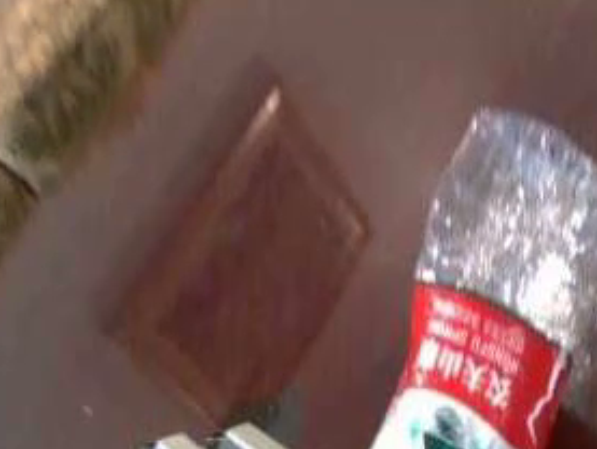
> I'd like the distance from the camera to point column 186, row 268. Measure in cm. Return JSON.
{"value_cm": 47.3}
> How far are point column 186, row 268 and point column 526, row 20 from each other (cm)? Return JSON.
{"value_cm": 24.4}
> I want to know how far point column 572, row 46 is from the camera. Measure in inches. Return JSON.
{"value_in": 14.0}
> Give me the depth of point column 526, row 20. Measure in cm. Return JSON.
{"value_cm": 39.0}
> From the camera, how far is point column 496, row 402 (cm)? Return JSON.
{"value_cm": 22.3}
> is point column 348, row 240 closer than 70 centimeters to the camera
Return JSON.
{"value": true}
